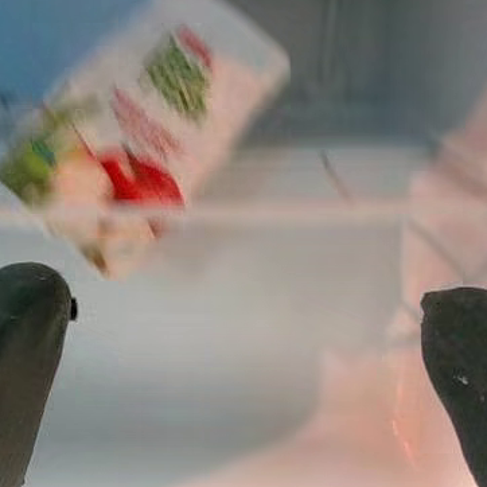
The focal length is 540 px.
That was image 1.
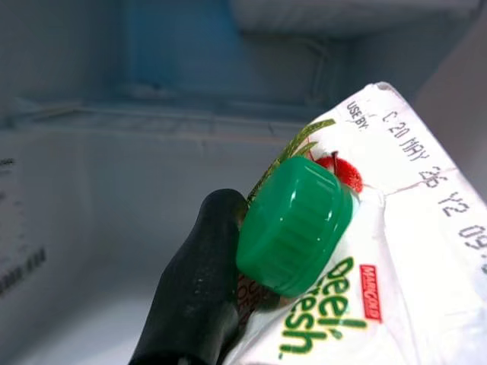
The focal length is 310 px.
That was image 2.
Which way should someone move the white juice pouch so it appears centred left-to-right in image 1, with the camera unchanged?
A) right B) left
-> A) right
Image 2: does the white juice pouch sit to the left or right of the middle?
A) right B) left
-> A) right
